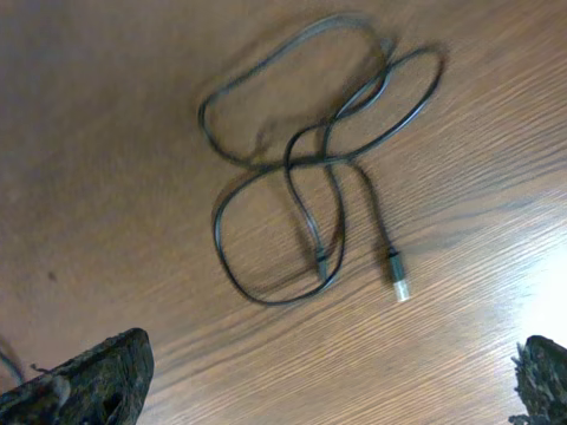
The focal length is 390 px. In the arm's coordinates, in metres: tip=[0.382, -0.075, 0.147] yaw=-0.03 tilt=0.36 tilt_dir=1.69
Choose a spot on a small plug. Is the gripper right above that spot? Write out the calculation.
Small plug: at (393, 255)
Going straight down, the gripper lands at: (353, 250)
Error right in the picture: about 0.025 m
Error up in the picture: about -0.002 m
Picture right, in the arm's axes = (cos(yaw), sin(yaw)) = (cos(-0.03), sin(-0.03)) = (1.000, -0.030)
Picture up, in the arm's axes = (-sin(yaw), cos(yaw)) = (0.030, 1.000)
Move = error right * picture right + error up * picture up = 0.025 * (1.000, -0.030) + (-0.002) * (0.030, 1.000) = (0.025, -0.003) m
Target = tip + move = (0.382, -0.075) + (0.025, -0.003) = (0.407, -0.078) m
Length of the move = sqrt(0.025^2 + (-0.003)^2) = 0.025 m
Lined up (within 0.02 m)? 0.025 >= 0.02, so no
